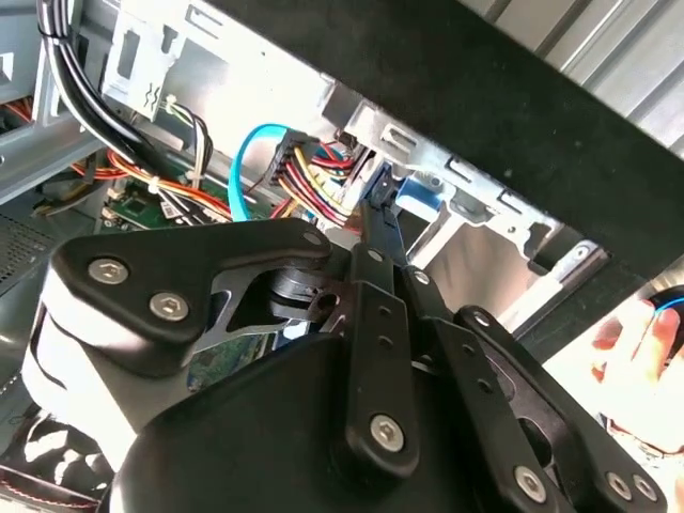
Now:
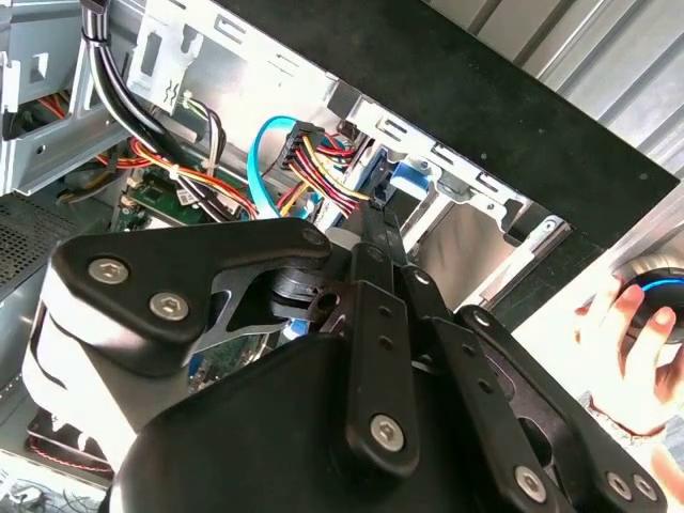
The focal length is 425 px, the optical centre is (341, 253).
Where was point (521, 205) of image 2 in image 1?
[548, 229]
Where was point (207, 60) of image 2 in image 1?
[191, 61]
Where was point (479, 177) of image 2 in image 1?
[500, 198]
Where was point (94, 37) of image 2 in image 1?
[53, 34]
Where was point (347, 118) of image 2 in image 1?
[346, 127]
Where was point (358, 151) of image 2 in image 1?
[358, 162]
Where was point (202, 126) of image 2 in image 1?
[188, 133]
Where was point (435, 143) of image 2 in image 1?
[450, 157]
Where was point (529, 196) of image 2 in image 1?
[559, 218]
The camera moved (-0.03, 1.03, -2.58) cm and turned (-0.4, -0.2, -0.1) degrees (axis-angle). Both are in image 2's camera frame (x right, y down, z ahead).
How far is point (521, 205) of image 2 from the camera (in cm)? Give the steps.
Same point in image 1: (548, 229)
Lens distortion: small
Corrected for the turn = (548, 229) rotated by (0.4, 0.2, 0.1) degrees = (550, 226)
Disparity in x = 550 - 521 = 29 px
Pixels from centre = 550 - 341 = 209 px
Depth = (focal length · move right - pixels from centre · move ahead) / disparity = (425 · (-0.03) - 209 · (-2.58)) / 29 = (-12.75 - (-539.22)) / 29 = 526.47 / 29 = 18.2 cm
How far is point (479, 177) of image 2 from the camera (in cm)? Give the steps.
Same point in image 1: (500, 198)
Lens distortion: small
Corrected for the turn = (500, 198) rotated by (0.4, 0.2, 0.1) degrees = (502, 195)
Disparity in x = 502 - 479 = 23 px
Pixels from centre = 502 - 341 = 161 px
Depth = (focal length · move right - pixels from centre · move ahead) / disparity = (425 · (-0.03) - 161 · (-2.58)) / 23 = (-12.75 - (-415.38)) / 23 = 402.63 / 23 = 17.5 cm
